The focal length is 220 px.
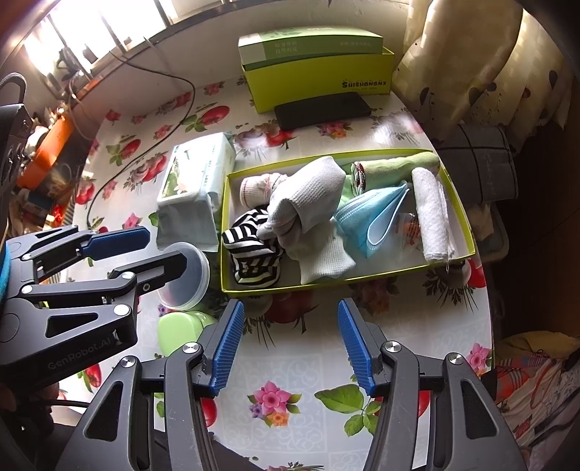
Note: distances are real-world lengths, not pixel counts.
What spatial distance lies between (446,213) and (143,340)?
0.41m

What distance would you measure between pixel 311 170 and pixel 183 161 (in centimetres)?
17.8

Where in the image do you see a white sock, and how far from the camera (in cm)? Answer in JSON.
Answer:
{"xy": [308, 202], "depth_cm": 18.2}

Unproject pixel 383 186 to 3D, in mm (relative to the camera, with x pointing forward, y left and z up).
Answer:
(221, -102, 65)

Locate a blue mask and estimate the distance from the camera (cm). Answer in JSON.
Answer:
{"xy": [373, 217], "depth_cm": 20.3}

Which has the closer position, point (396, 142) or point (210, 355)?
point (210, 355)

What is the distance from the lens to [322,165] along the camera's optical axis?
19.2cm

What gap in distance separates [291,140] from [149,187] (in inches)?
10.61

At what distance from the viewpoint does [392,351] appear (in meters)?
0.07

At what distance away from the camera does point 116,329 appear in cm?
6.9

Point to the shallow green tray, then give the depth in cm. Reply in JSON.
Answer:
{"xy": [467, 232], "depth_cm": 19.7}

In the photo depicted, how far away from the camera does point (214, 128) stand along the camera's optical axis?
372 millimetres

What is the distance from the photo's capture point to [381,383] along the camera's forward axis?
6.3 cm

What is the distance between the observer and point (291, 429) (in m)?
0.18

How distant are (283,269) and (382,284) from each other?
0.11m

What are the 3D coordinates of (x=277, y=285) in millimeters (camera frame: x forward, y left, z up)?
(235, 13, -42)

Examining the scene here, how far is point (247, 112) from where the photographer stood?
1.230 feet

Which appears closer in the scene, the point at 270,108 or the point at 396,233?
the point at 396,233

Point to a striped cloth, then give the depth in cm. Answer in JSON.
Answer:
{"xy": [253, 257], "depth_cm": 21.2}

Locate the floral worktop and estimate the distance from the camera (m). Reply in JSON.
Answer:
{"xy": [416, 326], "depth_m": 0.204}

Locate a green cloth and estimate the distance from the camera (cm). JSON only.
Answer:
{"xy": [398, 163], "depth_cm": 20.9}

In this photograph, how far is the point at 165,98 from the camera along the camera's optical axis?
1.437ft

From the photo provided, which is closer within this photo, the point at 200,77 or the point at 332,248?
the point at 332,248
